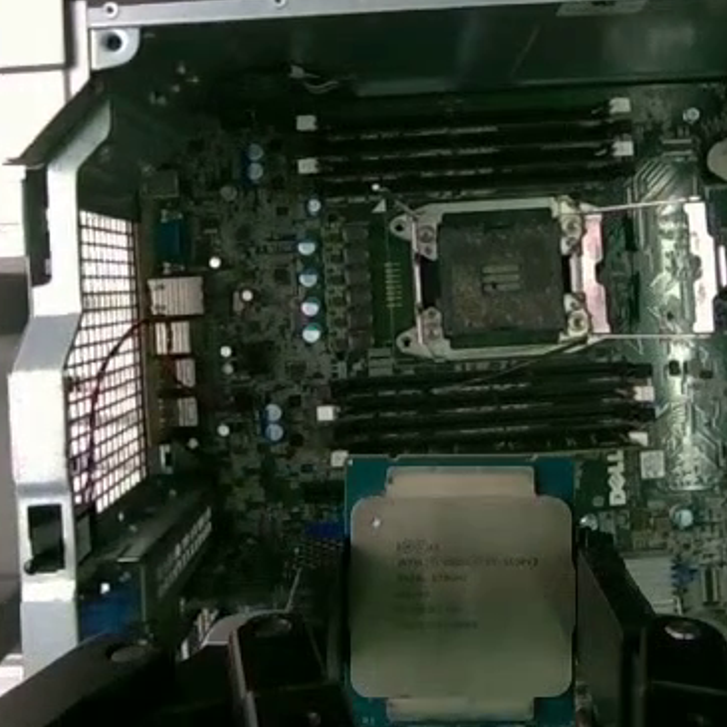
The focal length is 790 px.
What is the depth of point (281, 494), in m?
0.38
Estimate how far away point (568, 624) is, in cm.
14.9
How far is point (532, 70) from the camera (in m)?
0.35
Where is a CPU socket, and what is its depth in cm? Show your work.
Location: (506, 285)
Opposite edges: (415, 283), (595, 271)
Span in pixels = sqrt((595 - 415)^2 + (283 - 271)^2) = 180 px
Actual span: about 8.6 cm
Distance = focal length * actual span / span in pixels = 790 * 8.6 / 180 = 37.7 cm
